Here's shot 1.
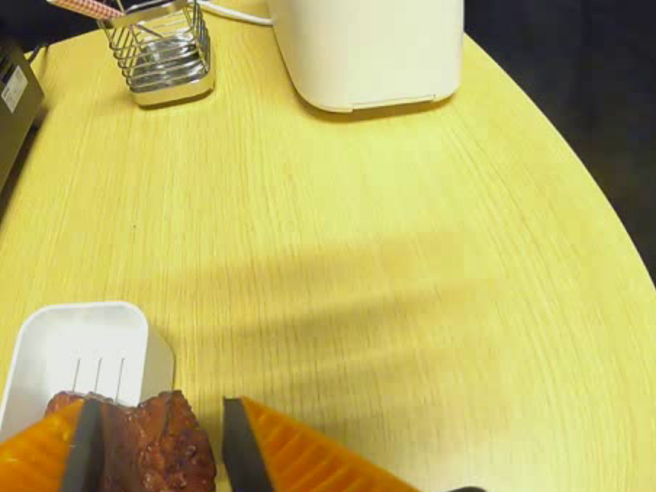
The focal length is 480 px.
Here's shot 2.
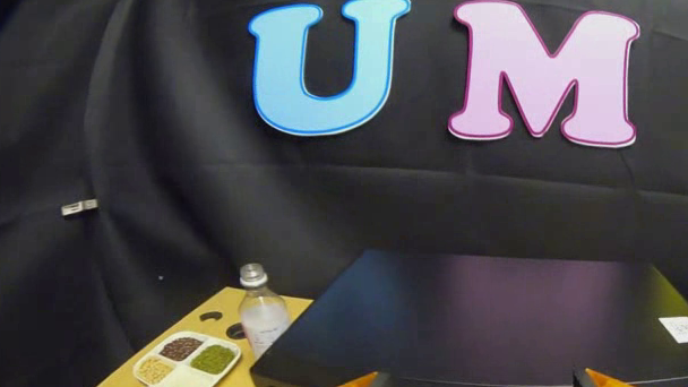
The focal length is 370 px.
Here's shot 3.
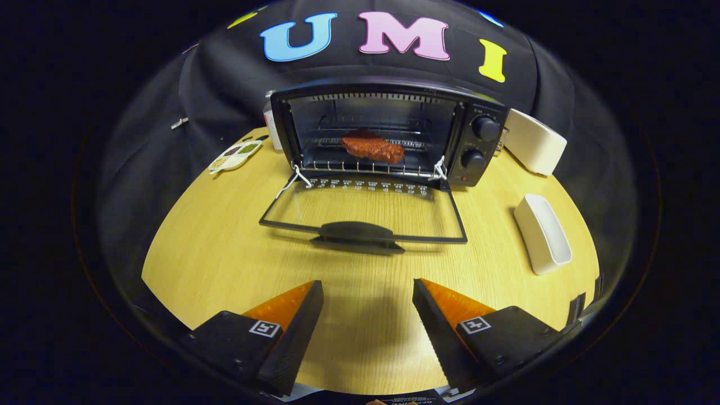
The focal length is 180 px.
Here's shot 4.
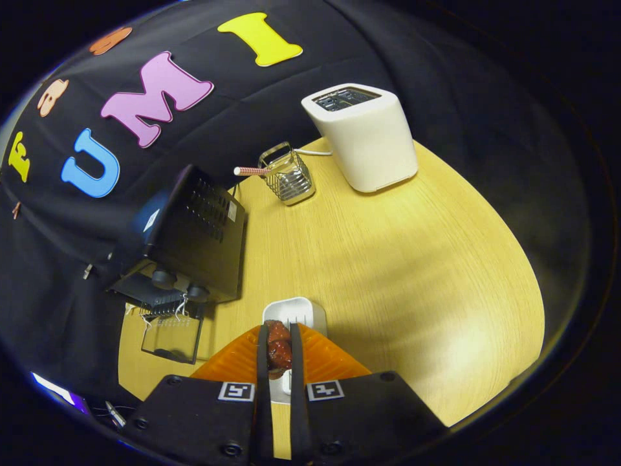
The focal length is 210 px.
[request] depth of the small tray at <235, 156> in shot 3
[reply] 40.9cm or so.
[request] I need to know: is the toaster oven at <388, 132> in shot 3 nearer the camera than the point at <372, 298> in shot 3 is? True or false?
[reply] false
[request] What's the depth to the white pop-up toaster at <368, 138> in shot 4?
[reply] Estimated at 25.2cm.
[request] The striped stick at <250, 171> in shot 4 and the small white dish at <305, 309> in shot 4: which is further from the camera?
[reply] The striped stick, by depth.
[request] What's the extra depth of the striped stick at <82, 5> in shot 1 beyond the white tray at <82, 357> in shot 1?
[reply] The striped stick at <82, 5> in shot 1 is farther by 5.1cm.
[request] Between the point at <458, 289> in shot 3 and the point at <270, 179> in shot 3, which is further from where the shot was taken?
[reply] The point at <270, 179> in shot 3, I'd say.
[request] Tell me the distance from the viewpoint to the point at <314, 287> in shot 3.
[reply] Close to 13.0cm.
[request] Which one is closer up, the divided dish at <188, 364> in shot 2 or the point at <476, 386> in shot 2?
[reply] The nearer one is the point at <476, 386> in shot 2.
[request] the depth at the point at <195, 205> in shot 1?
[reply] About 29.9cm.
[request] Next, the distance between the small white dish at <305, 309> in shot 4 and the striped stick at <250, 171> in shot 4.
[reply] ~26.7cm
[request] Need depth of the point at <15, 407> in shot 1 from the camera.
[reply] Depth: 17.5cm.
